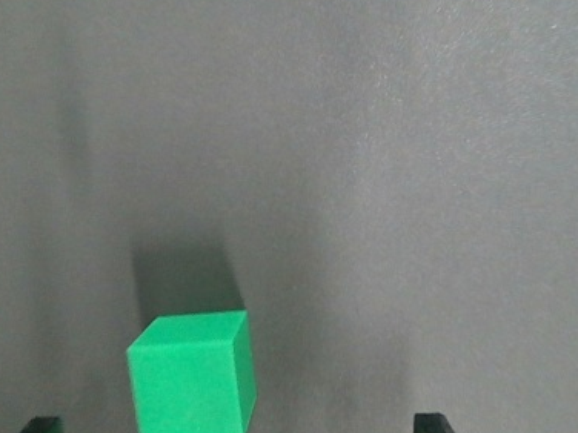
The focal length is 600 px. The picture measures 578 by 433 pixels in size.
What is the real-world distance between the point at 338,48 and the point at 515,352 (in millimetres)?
128

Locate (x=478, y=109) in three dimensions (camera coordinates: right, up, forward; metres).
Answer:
(0.066, 0.037, 0.210)

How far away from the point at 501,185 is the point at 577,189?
0.026 m

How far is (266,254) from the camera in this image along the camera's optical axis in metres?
0.220

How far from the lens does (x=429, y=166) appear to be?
0.700 feet

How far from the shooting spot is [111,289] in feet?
0.737

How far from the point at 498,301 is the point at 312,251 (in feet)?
0.230

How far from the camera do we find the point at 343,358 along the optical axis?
0.223m

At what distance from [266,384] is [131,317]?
0.058m

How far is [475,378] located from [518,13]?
0.431 feet

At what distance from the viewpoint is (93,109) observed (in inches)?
8.55

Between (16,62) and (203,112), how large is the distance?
0.236 feet

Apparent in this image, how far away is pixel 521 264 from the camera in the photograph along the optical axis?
215mm

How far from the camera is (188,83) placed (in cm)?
21.4

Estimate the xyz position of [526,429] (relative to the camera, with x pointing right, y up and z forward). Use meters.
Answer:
(0.089, -0.080, 0.222)

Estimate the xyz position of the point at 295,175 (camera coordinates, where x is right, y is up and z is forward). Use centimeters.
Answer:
(0.2, 1.5, 21.6)

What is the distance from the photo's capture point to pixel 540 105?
0.209 m

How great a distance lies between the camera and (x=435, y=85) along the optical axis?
8.27 inches
